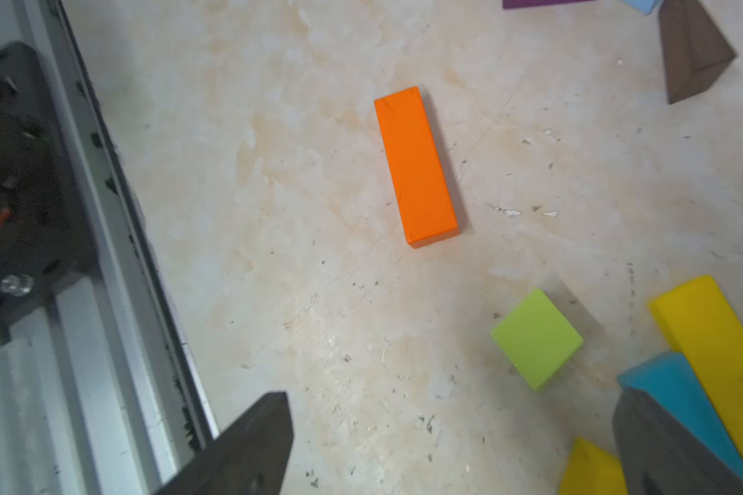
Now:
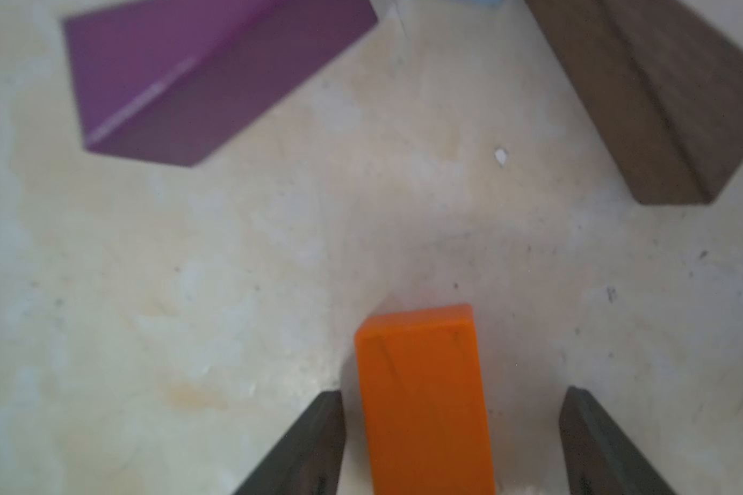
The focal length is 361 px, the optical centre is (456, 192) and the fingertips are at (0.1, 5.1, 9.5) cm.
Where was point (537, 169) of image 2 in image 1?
[632, 73]
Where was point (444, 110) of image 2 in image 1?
[605, 37]
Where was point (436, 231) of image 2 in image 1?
[579, 73]
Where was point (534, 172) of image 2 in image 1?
[630, 73]
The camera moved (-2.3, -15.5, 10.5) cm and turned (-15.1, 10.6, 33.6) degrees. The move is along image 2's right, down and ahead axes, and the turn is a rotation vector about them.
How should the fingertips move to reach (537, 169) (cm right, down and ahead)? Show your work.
In image 1: (632, 73)
Lens distortion: small
Corrected for the turn = (632, 73) rotated by (15.1, -10.6, -33.6) degrees = (449, -102)
Disparity in y = -102 - 169 = -271 px
Pixels from centre = -102 - 192 = -294 px
Depth = (focal length * move down - pixels from centre * move ahead) / disparity = (361 * (-15.5) - (-294) * 10.5) / (-271) = (-5595.5 - (-3087)) / (-271) = -2508.5 / (-271) = 9.3 cm
Right of the camera = (x - centre x) * depth / focal length = (537 - 456) * 9.3 / 361 = 2.1 cm
Down from the camera = (y - centre y) * depth / focal length = (169 - 192) * 9.3 / 361 = -0.6 cm
From the fingertips = (right, down, depth) - fingertips = (2.1, -0.6, 9.3) - (0.1, 5.1, 9.5) = (2.0, -5.7, -0.2) cm
Is that point where the fingertips would close? no
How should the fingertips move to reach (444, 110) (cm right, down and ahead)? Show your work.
In image 1: (605, 37)
Lens distortion: small
Corrected for the turn = (605, 37) rotated by (15.1, -10.6, -33.6) degrees = (401, -130)
Disparity in y = -130 - 110 = -240 px
Pixels from centre = -130 - 192 = -322 px
Depth = (focal length * move down - pixels from centre * move ahead) / disparity = (361 * (-15.5) - (-322) * 10.5) / (-240) = (-5595.5 - (-3381)) / (-240) = -2214.5 / (-240) = 9.2 cm
Right of the camera = (x - centre x) * depth / focal length = (444 - 456) * 9.2 / 361 = -0.3 cm
Down from the camera = (y - centre y) * depth / focal length = (110 - 192) * 9.2 / 361 = -2.1 cm
From the fingertips = (right, down, depth) - fingertips = (-0.3, -2.1, 9.2) - (0.1, 5.1, 9.5) = (-0.4, -7.2, -0.3) cm
Is that point where the fingertips would close? no
